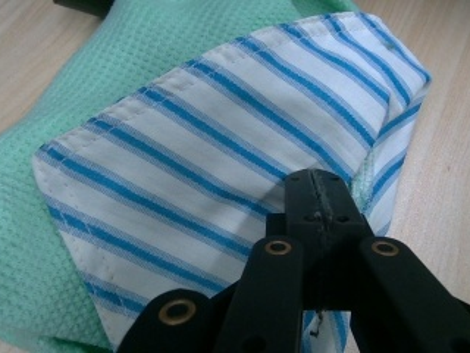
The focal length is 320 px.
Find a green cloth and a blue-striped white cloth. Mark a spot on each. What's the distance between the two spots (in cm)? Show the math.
Green cloth: at (33, 309), depth ~ 8.3 cm
Blue-striped white cloth: at (297, 99), depth ~ 10.3 cm
Difference across the image ~ 9.3 cm
Depth difference = 10.3 - 8.3 = 2.0 cm
Straight-line distance = sqrt(difference across the image**2 + depth difference**2) = sqrt(9.3**2 + 2.0**2) = 9.5 cm
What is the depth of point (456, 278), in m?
0.12
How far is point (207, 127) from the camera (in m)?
0.10
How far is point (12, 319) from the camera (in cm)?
8.3
